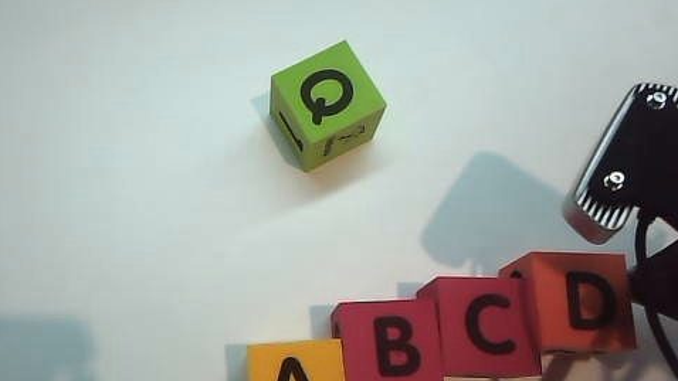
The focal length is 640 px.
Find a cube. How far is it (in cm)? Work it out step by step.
Location: (484, 325)
Endpoints: (467, 278), (490, 376)
Apparent size = √((490 - 467)² + (376 - 278)²) = 101 px
Actual size ≈ 5.1 cm
Distance from the camera = focal length · actual size / apparent size = 640 · 5.1 / 101 = 32.3 cm
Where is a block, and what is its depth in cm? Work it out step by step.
Location: (326, 105)
Endpoints: (280, 128), (373, 81)
Apparent size = √((373 - 280)² + (128 - 81)²) = 104 px
Actual size ≈ 6.5 cm
Distance from the camera = focal length · actual size / apparent size = 640 · 6.5 / 104 = 40.0 cm
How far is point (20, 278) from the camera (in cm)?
40.1
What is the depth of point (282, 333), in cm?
38.9
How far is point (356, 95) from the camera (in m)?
0.38
